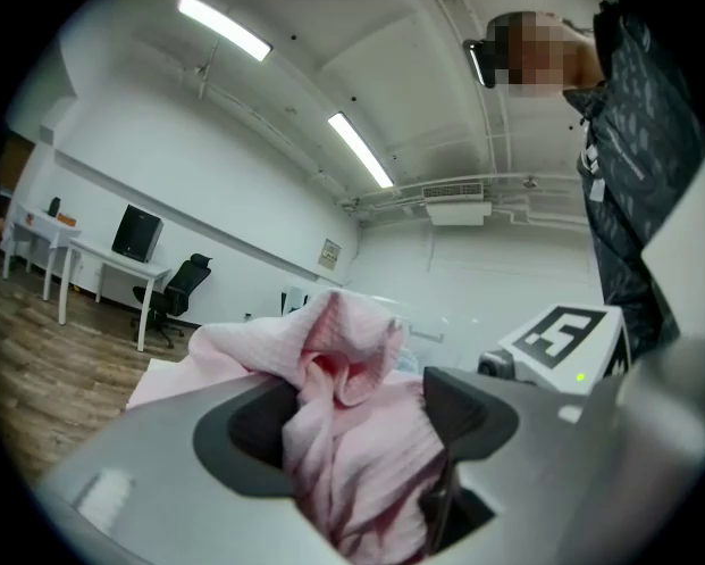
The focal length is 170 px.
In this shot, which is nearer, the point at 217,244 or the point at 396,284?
the point at 217,244

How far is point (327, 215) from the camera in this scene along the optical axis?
128.56 inches

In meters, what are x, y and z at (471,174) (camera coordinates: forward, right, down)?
(2.019, 1.790, -1.658)

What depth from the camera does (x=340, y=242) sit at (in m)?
3.60

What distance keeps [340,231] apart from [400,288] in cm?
172.7

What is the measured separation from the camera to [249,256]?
8.000 feet

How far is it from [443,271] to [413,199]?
52.80 inches

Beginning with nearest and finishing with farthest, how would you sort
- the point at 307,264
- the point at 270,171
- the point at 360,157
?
the point at 360,157
the point at 270,171
the point at 307,264

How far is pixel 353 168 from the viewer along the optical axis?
2.67 m

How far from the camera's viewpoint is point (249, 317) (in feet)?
8.36

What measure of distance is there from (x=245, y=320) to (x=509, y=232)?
447.6cm

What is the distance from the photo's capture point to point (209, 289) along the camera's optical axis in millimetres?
2076

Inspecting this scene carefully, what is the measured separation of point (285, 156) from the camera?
2.44 meters

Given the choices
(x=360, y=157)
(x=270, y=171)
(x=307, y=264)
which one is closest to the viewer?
(x=360, y=157)

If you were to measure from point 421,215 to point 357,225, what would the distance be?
1484 mm

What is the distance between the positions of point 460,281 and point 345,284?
7.589 ft

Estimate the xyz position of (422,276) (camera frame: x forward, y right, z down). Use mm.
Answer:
(2817, 1214, -100)

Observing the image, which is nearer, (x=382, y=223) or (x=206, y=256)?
(x=206, y=256)

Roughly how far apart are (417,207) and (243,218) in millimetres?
3075

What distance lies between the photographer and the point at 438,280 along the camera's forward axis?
8.623 ft

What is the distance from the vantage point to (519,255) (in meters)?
1.92

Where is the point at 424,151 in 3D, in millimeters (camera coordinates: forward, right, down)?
(2003, 1006, -1891)
